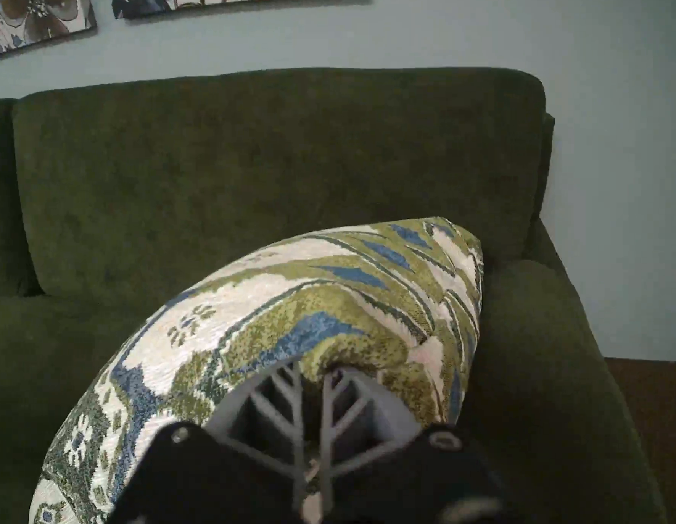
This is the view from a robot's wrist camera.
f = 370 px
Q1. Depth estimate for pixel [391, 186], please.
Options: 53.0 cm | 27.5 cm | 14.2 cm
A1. 53.0 cm

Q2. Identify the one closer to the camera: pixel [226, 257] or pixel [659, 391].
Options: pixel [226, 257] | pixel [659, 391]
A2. pixel [226, 257]

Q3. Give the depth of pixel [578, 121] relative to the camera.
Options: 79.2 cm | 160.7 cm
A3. 79.2 cm

